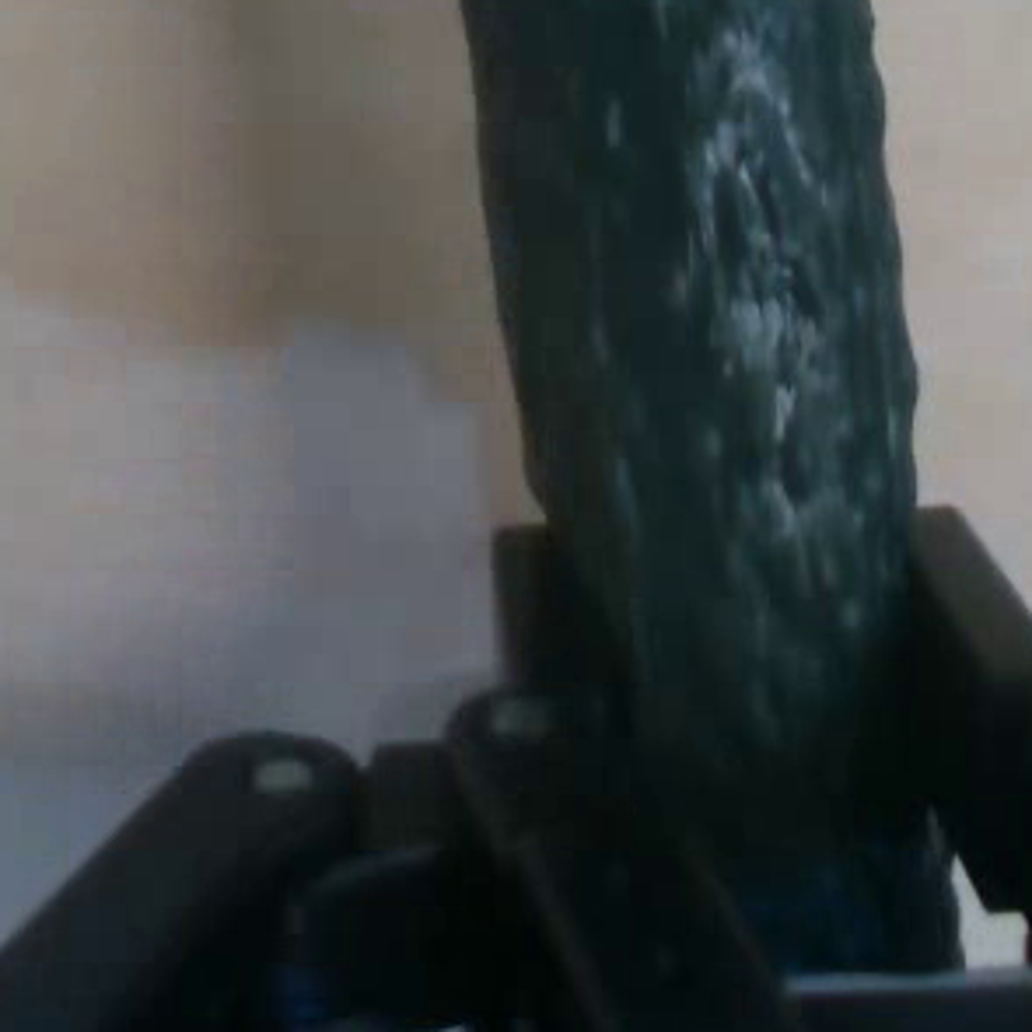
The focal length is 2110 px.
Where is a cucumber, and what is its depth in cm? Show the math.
Position in the image: (666, 152)
Endpoints: (490, 237), (886, 171)
Span in the image = √((886 − 490)² + (237 − 171)²) = 401 px
True span ≈ 3.2 cm
Distance from the camera = focal length × true span / span in the image = 2110 × 3.2 / 401 = 16.8 cm
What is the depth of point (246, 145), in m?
0.25
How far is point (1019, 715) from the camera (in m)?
0.14
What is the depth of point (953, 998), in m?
0.11
